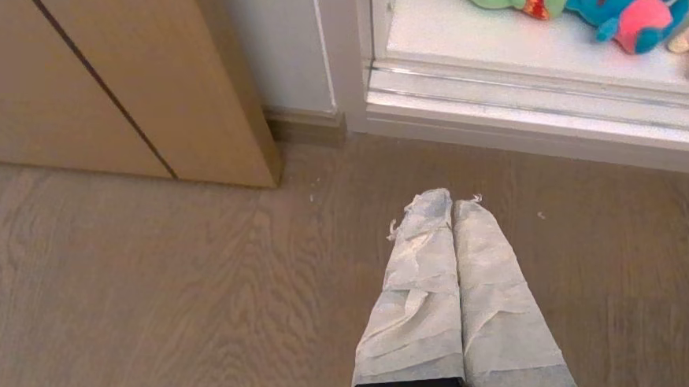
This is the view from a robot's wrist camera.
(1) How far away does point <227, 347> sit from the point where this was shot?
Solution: Around 29.1 in
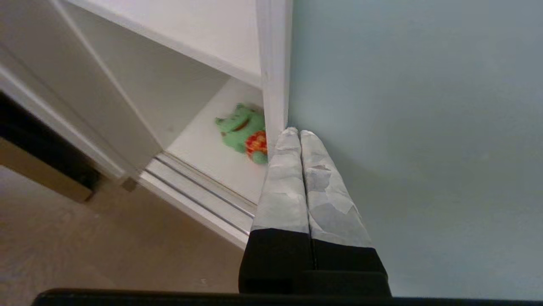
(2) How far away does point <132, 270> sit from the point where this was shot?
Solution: Around 27.9 in
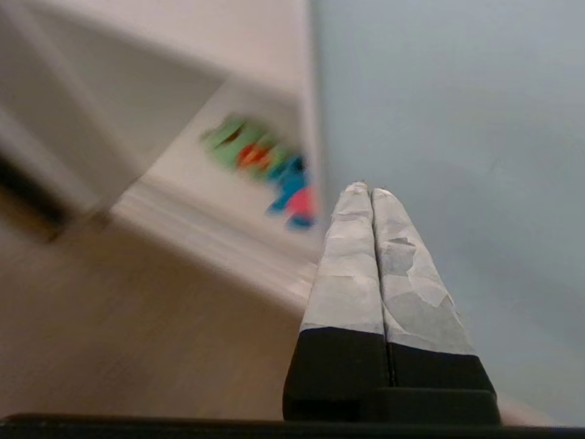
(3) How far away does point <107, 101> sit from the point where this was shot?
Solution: Around 31.6 in
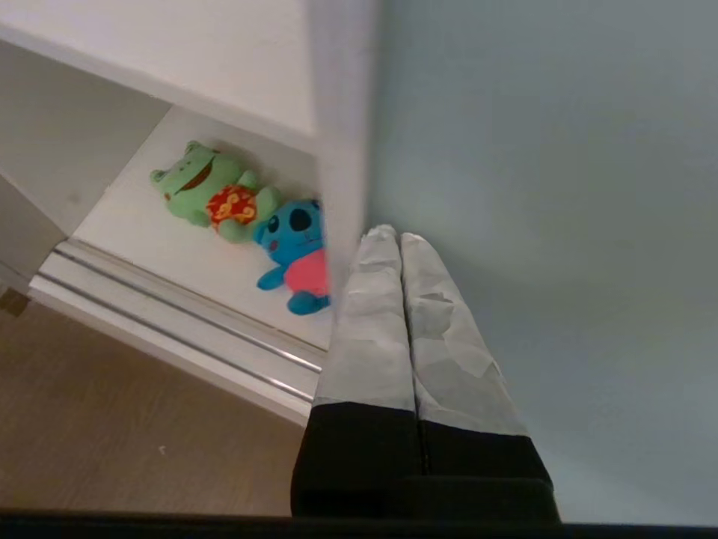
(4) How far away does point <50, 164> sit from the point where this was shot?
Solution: Around 26.8 in
